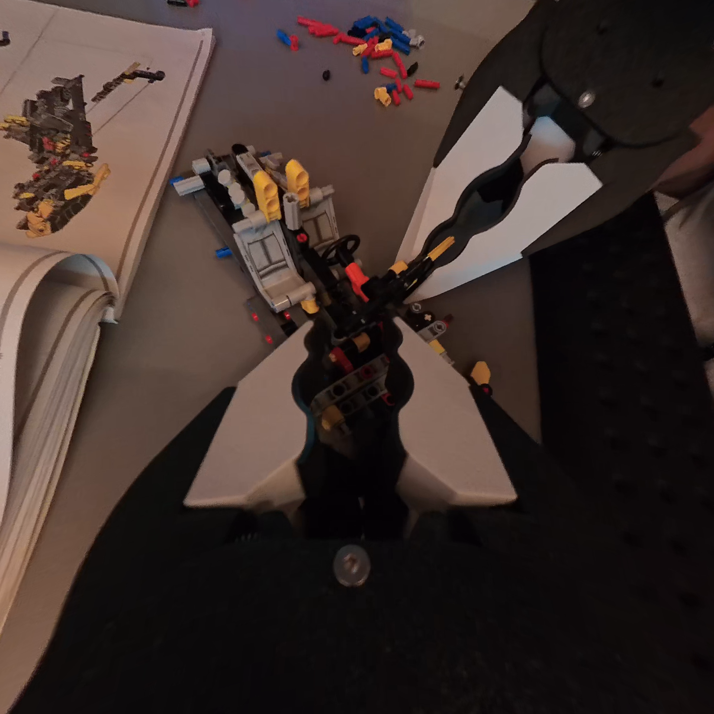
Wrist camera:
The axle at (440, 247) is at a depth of 16.2 centimetres.
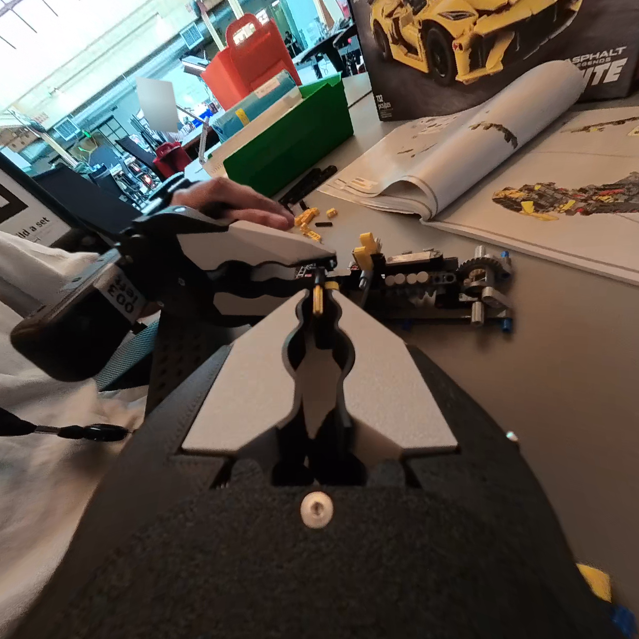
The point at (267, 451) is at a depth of 6.8 centimetres.
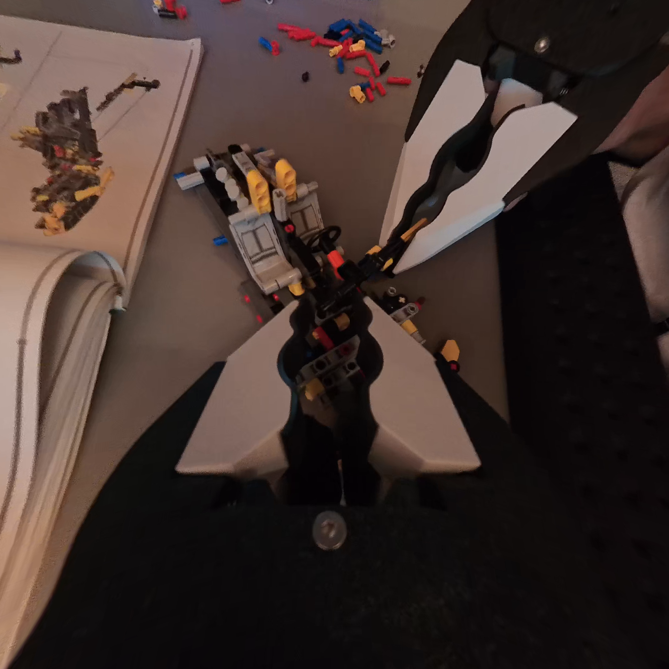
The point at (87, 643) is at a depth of 3.8 centimetres.
